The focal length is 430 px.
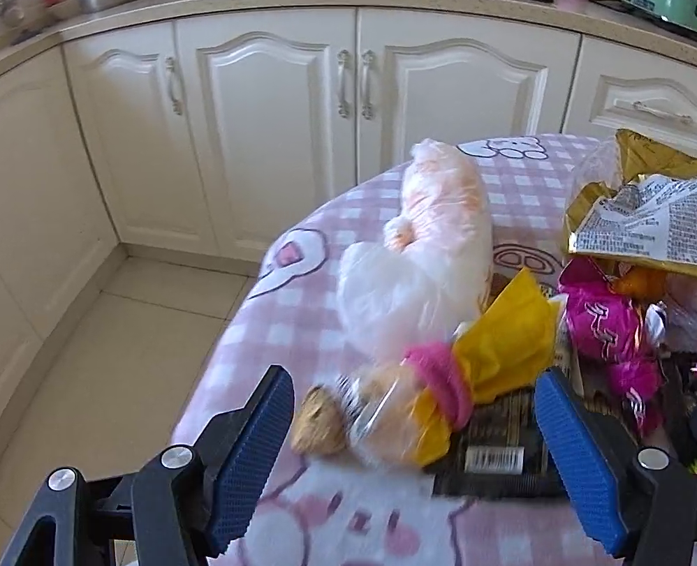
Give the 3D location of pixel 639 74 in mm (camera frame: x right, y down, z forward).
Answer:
(515, -382, 584)

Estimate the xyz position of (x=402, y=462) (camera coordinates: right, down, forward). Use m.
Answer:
(0.017, 0.062, 0.140)

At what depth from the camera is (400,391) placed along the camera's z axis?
140 millimetres

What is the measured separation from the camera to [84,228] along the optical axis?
1.095 m

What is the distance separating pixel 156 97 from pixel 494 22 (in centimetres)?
74.8

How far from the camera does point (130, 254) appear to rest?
1.304 meters

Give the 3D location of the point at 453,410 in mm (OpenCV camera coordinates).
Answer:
(34, 43, 137)

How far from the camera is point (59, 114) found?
891 millimetres

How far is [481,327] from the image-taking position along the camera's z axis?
139 mm

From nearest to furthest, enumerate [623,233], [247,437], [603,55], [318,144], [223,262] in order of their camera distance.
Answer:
[247,437], [623,233], [603,55], [318,144], [223,262]

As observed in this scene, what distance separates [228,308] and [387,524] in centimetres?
107.8

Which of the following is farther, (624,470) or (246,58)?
(246,58)

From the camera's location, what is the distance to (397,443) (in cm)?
13.8

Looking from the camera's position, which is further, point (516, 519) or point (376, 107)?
point (376, 107)

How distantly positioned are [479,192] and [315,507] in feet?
0.520

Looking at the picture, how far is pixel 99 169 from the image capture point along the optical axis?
1.079 meters

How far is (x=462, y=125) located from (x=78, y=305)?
3.781 ft

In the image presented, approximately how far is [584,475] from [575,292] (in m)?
0.112

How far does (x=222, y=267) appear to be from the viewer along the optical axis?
1.228 meters

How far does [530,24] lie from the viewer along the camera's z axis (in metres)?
0.593

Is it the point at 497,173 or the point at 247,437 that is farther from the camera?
the point at 497,173

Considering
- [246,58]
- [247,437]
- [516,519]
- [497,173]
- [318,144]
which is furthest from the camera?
[318,144]

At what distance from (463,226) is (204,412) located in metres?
0.140
